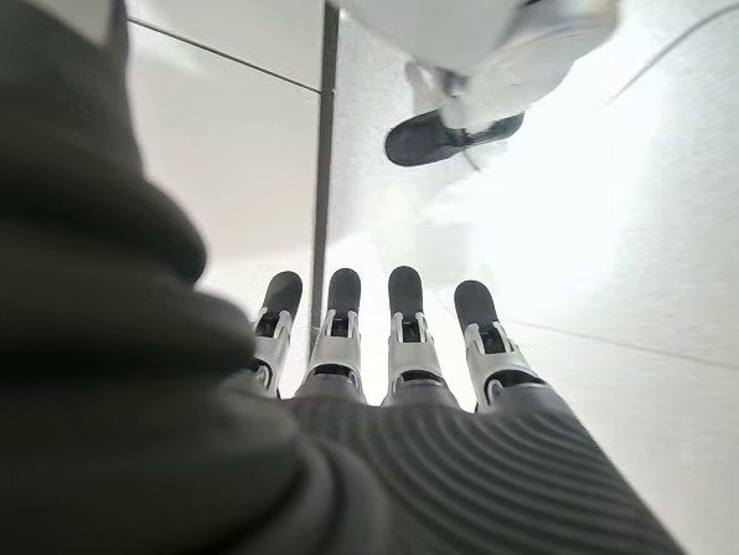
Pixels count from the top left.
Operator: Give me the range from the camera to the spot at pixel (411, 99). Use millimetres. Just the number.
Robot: 517
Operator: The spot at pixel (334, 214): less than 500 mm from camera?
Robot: no
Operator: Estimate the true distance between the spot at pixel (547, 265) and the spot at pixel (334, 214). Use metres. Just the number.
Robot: 0.314
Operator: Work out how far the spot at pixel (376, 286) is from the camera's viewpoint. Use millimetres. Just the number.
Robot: 597
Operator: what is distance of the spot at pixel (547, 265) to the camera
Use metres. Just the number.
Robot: 0.506
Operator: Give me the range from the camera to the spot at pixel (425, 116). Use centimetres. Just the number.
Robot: 50.3
